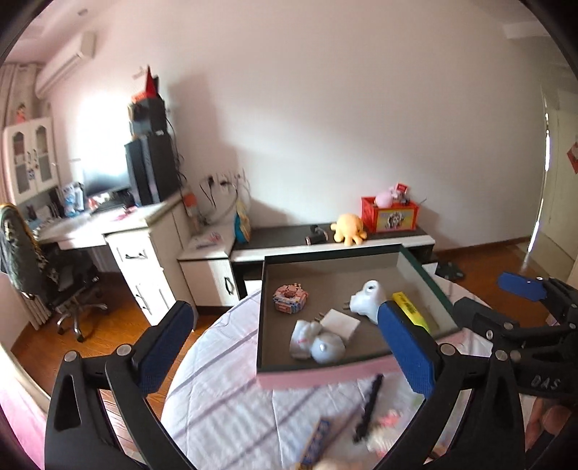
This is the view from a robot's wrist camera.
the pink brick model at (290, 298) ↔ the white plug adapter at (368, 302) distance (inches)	4.9
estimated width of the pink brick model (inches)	2.2
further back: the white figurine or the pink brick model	pink brick model
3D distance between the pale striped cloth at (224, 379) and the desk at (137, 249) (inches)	35.8
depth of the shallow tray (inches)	12.8
